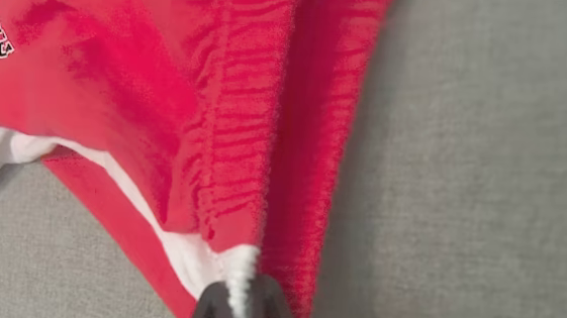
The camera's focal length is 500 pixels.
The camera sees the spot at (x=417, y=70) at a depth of 11.2cm.
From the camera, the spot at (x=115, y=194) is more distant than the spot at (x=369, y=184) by 5.6cm.
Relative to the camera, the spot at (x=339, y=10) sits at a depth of 12.1cm.
